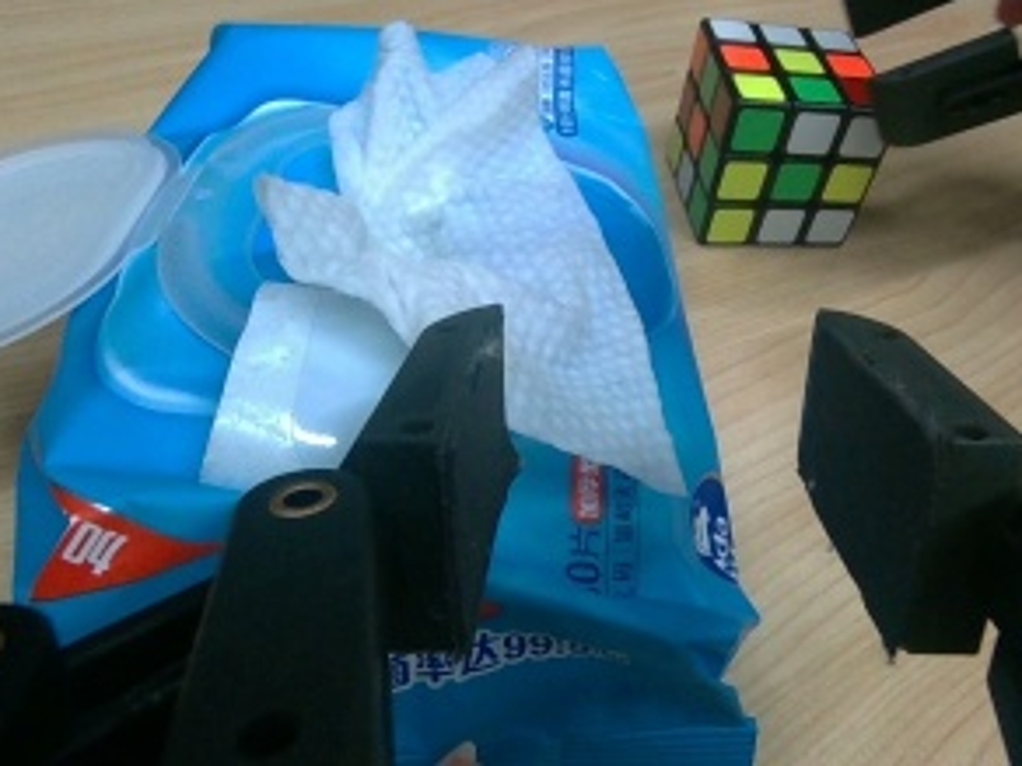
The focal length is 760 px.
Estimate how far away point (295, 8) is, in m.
0.351
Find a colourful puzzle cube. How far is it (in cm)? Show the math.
Pixel: (775, 141)
Edge pixels: (766, 242), (790, 30)
Size in pixels = sqrt((790 - 766)^2 + (242 - 30)^2) = 213 px
Actual size ≈ 7.2 cm
Depth = focal length * actual size / size in pixels = 760 * 7.2 / 213 = 25.7 cm
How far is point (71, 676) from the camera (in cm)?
6.0
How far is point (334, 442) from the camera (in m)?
0.110
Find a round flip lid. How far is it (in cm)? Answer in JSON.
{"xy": [1, 243], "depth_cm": 14.9}
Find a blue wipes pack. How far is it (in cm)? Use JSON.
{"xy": [586, 683], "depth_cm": 12.2}
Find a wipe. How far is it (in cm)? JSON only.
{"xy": [449, 232], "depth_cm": 16.0}
